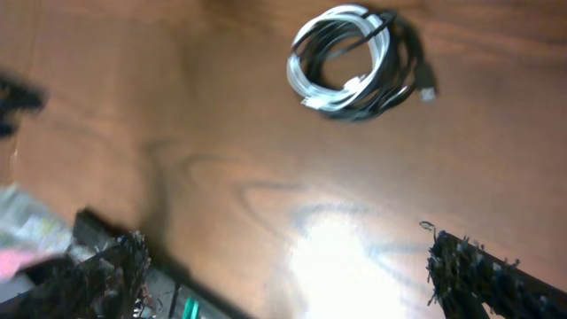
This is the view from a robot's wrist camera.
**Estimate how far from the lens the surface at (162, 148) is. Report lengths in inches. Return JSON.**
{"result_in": 19.0}

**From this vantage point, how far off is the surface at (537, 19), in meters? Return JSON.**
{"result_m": 0.259}

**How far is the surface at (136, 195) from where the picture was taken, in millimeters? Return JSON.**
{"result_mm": 513}

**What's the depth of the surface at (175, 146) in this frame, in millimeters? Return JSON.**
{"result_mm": 469}

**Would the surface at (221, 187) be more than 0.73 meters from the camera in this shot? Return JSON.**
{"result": false}

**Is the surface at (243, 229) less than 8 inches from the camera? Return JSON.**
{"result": false}

